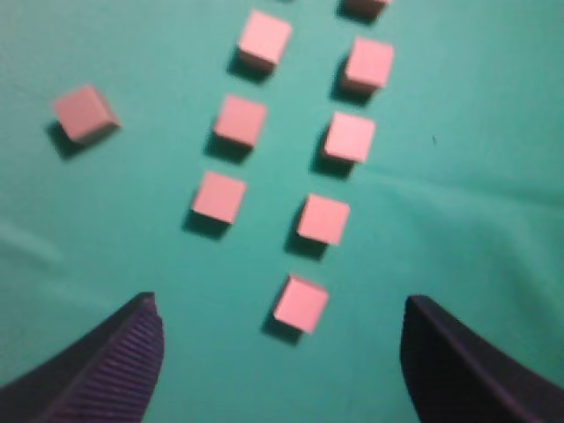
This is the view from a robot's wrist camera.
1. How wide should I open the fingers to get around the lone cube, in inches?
Width-wise, the lone cube comes in at 1.4 inches.
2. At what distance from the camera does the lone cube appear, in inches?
From the viewpoint of this photo, the lone cube is 11.9 inches away.
